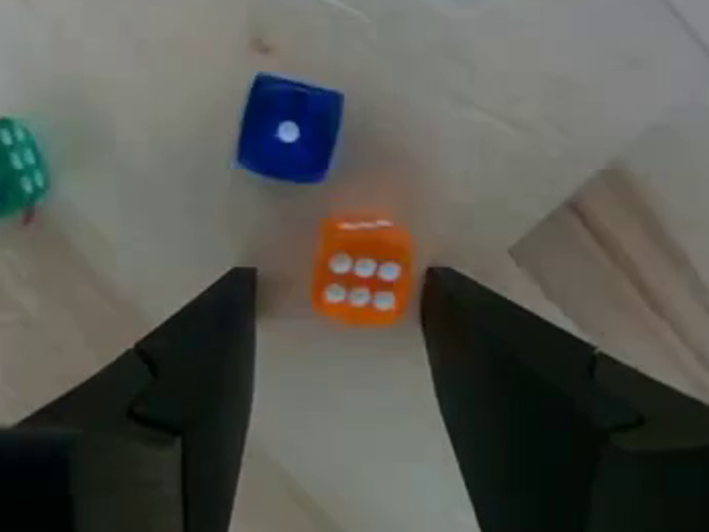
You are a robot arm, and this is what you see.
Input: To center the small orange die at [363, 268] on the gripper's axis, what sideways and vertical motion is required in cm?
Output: Shift it 0.2 centimetres to the right and 1.0 centimetres up.
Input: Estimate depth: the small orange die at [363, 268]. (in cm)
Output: Depth: 9.6 centimetres.
